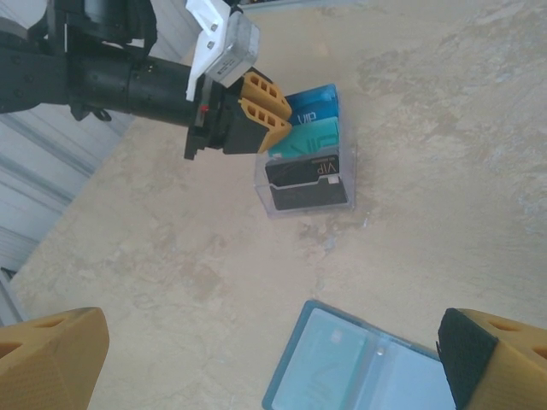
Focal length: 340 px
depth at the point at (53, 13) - 24.5 cm
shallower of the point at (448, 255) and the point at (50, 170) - the point at (448, 255)
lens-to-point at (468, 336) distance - 8.1 cm
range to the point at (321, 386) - 28.4 cm
